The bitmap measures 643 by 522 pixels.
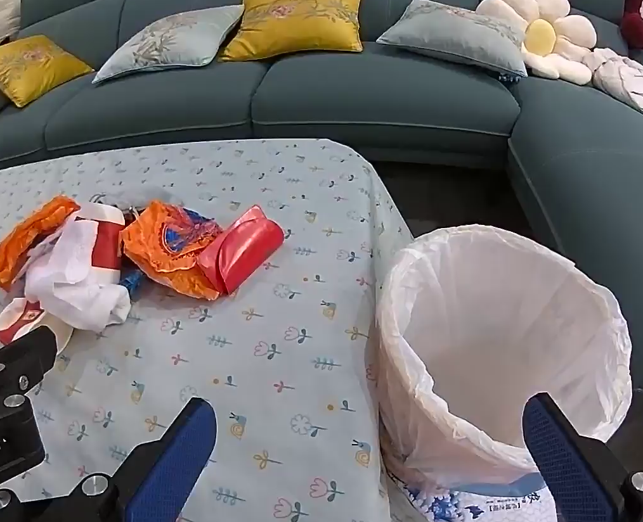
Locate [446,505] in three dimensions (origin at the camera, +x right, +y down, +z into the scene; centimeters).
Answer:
(15.2, 31.2, 41.2)

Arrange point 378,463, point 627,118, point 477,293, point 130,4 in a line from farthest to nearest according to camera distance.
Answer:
1. point 130,4
2. point 627,118
3. point 477,293
4. point 378,463

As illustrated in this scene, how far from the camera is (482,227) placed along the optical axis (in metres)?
0.390

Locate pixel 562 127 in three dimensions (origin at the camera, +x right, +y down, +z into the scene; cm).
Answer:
(55.8, -33.3, 76.9)

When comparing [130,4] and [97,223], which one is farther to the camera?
[130,4]

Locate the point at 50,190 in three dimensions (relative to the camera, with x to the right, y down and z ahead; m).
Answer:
(-0.460, -0.127, 0.541)

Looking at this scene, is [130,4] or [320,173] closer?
[320,173]

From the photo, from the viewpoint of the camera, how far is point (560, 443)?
78 millimetres

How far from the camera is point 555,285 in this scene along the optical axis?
37.5 centimetres

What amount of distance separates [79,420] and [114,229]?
7.63 inches

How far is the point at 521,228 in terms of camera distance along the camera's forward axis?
111.3 centimetres

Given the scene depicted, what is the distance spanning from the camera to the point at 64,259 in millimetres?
343

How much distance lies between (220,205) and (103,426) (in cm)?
29.1

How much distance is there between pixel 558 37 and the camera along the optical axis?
1.108m

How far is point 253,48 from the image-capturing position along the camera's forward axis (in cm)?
104.1

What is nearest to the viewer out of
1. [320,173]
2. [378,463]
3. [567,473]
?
[567,473]

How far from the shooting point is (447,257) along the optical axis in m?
0.397

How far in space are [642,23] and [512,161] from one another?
3.790ft

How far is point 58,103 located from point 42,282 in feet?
3.674

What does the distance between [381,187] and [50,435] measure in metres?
0.527

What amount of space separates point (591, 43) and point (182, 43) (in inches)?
57.22

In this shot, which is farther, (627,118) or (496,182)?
(496,182)

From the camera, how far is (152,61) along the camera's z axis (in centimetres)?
100.3
